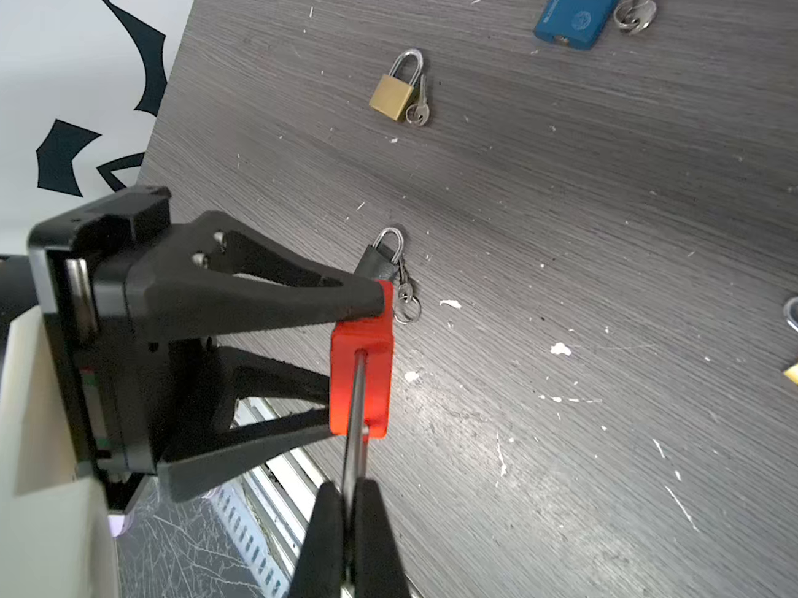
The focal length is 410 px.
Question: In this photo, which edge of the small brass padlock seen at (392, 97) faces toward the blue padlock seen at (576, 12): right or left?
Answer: right

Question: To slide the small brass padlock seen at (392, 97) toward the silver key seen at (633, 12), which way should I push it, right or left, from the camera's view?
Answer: right

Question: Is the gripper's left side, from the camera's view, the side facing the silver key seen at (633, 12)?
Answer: no

